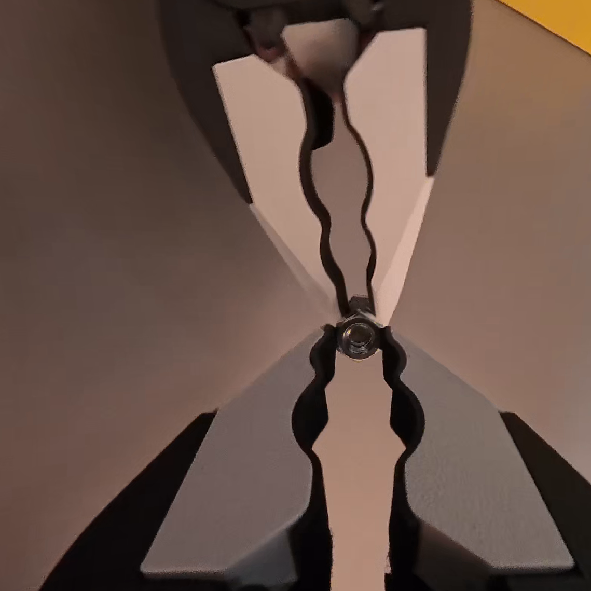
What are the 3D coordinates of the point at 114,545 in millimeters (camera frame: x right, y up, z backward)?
(-28, -41, -66)

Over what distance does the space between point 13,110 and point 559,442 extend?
15.55 inches

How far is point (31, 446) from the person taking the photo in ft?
0.756

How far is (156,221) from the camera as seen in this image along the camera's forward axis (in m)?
0.255

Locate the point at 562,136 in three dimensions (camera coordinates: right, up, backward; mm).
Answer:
(204, 117, -310)

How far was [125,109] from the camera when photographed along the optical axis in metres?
0.260

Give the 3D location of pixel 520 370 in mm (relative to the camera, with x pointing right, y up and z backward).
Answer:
(170, -57, -283)

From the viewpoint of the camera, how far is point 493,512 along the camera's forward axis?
61 mm

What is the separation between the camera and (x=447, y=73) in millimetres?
134

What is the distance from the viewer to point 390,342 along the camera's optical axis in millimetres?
117

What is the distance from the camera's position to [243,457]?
8.1cm

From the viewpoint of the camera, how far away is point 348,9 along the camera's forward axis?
0.135 metres

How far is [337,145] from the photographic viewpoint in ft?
0.914
